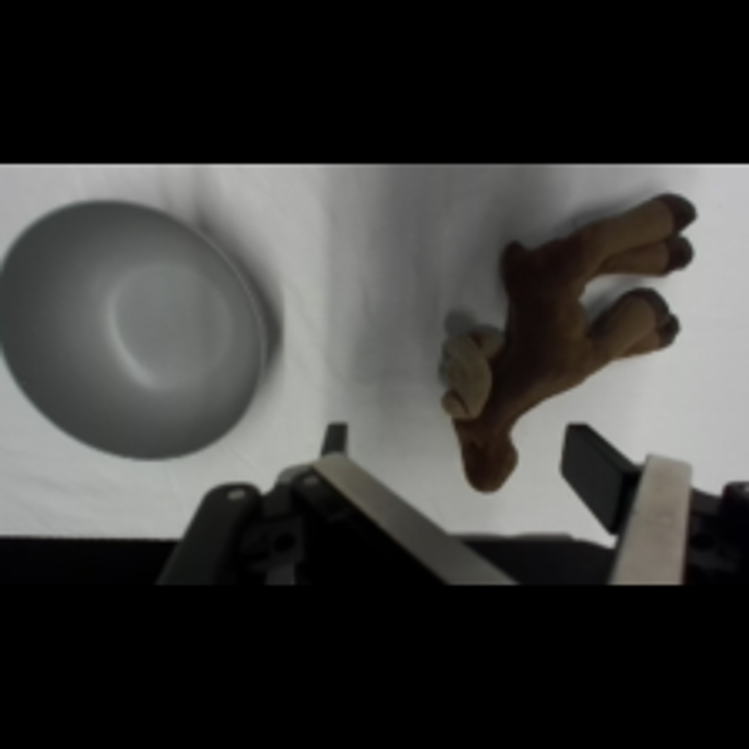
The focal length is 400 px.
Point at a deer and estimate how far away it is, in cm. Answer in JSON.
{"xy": [560, 326], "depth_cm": 27.4}
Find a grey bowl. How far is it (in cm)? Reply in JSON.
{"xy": [125, 326], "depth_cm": 31.5}
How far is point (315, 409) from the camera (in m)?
0.344
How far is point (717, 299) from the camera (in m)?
0.311
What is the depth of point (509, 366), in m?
0.284
